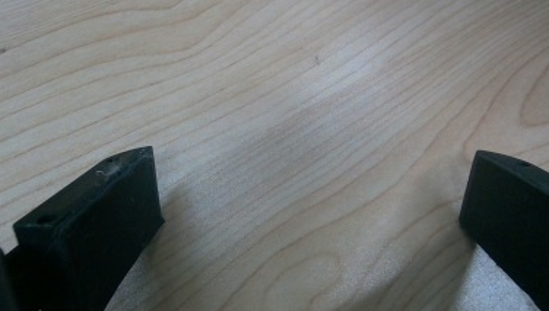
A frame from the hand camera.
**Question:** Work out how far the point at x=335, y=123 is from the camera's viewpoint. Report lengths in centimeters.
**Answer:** 11

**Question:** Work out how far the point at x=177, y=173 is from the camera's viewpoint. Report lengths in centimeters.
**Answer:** 10

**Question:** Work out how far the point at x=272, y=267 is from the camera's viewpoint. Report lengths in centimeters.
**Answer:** 9

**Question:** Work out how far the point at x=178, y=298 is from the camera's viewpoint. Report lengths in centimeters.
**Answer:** 9

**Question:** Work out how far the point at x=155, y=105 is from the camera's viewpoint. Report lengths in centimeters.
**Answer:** 11

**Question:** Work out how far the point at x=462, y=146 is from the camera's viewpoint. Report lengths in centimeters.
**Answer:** 10

